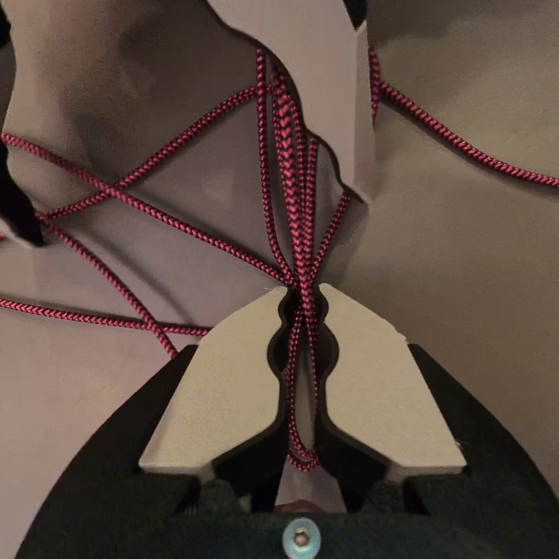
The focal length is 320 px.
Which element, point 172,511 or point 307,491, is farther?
point 307,491

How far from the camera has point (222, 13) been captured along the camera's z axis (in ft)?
0.263

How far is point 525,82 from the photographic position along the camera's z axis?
0.133m

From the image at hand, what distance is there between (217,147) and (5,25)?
0.070 m

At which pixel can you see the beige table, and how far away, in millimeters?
(461,305), 138 millimeters

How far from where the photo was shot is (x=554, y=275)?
134 mm

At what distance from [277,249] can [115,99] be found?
0.091 metres

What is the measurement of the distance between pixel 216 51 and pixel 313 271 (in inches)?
3.83

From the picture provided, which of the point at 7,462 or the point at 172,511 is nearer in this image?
the point at 172,511

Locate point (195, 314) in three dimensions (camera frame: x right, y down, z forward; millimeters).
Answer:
(-38, 18, 150)

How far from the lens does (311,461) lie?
0.145 m

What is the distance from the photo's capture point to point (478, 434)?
0.202 ft

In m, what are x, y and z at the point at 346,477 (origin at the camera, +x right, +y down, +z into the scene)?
(0.015, 0.044, 0.065)

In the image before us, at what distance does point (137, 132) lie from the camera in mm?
150

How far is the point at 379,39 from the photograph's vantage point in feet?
0.455

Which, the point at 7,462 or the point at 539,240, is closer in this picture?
the point at 539,240

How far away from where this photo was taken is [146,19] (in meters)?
0.148

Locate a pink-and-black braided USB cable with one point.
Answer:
(45, 310)

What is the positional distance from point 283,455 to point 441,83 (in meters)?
0.152
